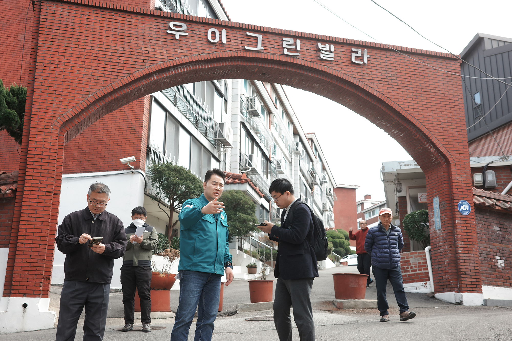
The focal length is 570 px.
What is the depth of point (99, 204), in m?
4.605
